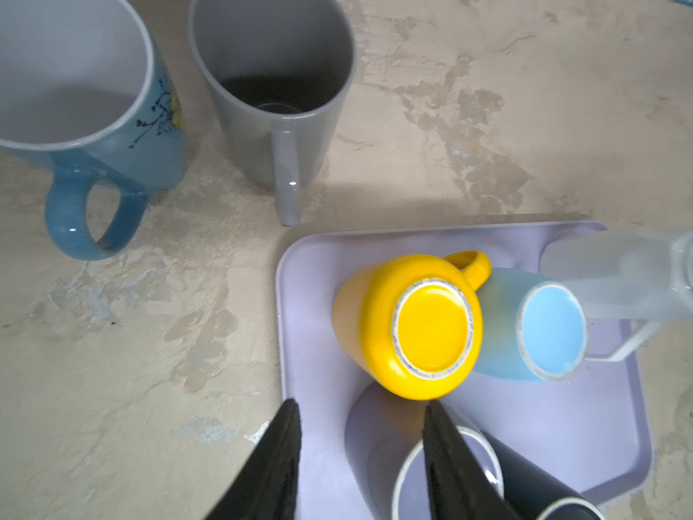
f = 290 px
If the photo were cut vertically halfway between the grey mug at pixel (271, 51) and the light blue mug at pixel (43, 89), would the grey mug at pixel (271, 51) be on the right or left piece?
right
Would shifting the grey mug at pixel (271, 51) to the left, in the camera's view, reduce its clearance from the light blue mug at pixel (43, 89)?
yes
If y increases upward from the bottom of the image, is the y of the grey mug at pixel (271, 51) minus the y of the yellow mug at pixel (407, 307) positive or negative?
positive
After exchanging the two side halves of this picture, would the left half contain the part of the lilac tray at pixel (577, 427)?
yes
